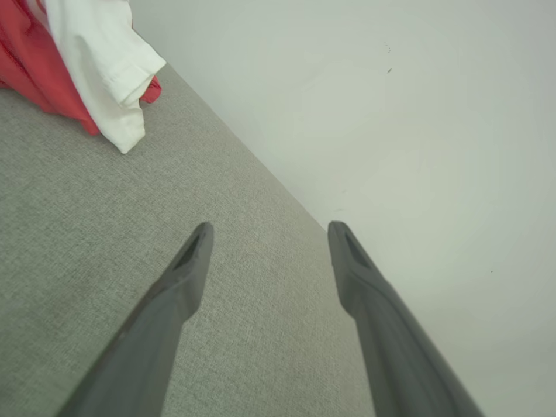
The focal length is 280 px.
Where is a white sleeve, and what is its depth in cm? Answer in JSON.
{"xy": [111, 62], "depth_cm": 17.6}
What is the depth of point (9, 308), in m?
0.131
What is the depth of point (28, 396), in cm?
12.1
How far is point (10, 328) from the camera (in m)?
0.128
